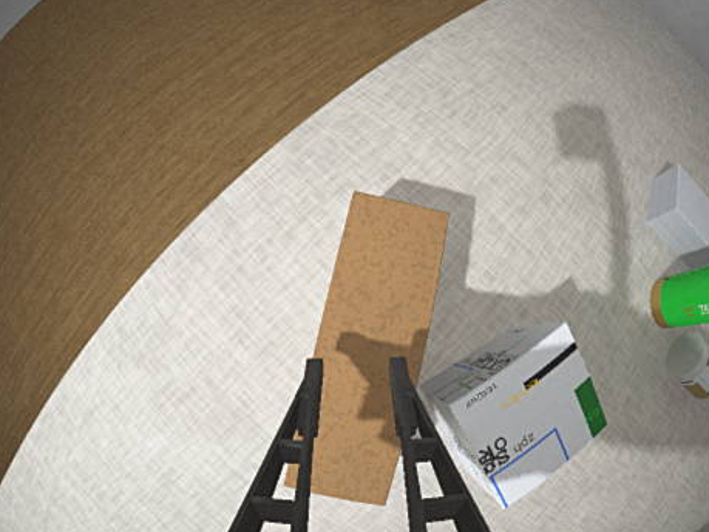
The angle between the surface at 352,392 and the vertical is 90°.
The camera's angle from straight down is 11°.
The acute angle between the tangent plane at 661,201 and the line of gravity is 0°.
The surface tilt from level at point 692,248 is 90°.
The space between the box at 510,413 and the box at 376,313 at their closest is 1.6 centimetres.
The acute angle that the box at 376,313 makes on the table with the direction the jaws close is 77°.
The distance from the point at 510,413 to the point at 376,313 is 9.6 centimetres.
